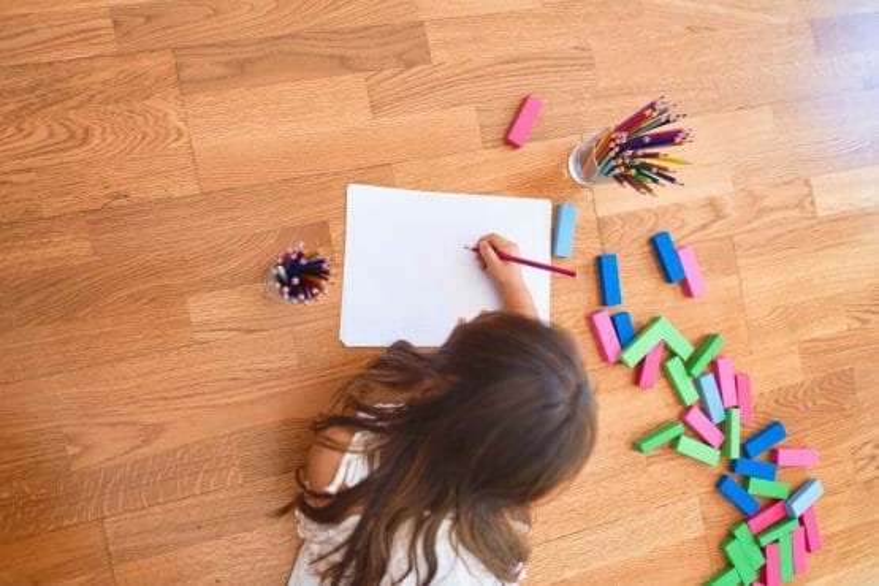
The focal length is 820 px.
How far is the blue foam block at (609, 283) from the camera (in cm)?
116.6
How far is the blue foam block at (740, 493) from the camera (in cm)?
123.3
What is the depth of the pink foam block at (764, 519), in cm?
125.1
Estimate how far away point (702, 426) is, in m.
1.213
